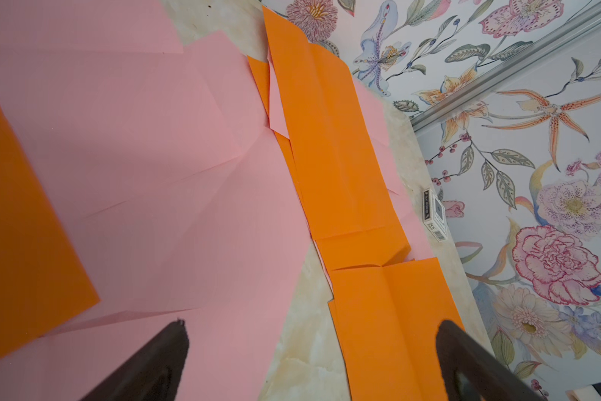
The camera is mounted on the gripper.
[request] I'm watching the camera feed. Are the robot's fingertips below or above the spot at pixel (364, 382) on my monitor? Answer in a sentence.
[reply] In the photo, the robot's fingertips are above the spot at pixel (364, 382).
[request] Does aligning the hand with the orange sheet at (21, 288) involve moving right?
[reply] No
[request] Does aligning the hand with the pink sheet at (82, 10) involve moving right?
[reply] No
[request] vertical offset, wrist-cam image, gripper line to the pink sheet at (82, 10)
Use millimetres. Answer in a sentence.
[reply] I'd say 115 millimetres up.
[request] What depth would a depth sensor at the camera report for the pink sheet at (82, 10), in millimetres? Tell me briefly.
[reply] Depth: 185 millimetres.
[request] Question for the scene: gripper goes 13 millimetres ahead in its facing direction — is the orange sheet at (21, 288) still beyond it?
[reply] Yes
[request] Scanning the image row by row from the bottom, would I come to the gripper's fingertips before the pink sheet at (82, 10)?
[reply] Yes.
